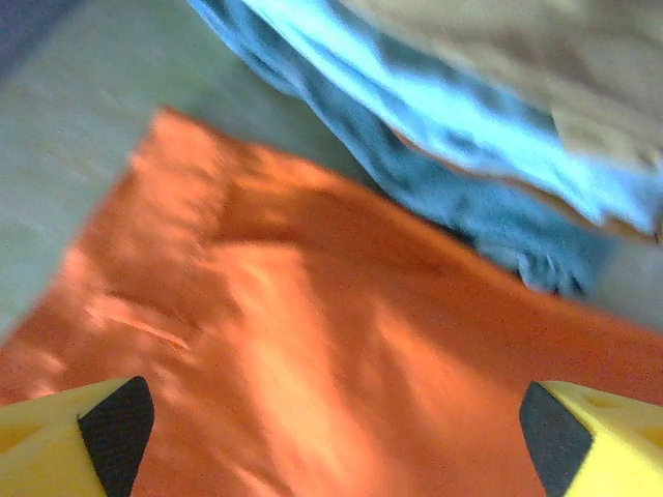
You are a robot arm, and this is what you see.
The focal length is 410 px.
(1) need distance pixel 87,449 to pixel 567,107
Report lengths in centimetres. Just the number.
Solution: 17.5
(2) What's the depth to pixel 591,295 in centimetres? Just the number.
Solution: 24.8
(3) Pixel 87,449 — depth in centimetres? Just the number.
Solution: 7.2
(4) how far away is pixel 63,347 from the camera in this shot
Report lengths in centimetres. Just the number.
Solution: 20.8
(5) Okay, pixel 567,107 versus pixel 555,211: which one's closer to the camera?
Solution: pixel 567,107
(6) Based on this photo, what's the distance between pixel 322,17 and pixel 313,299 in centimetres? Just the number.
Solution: 13.1
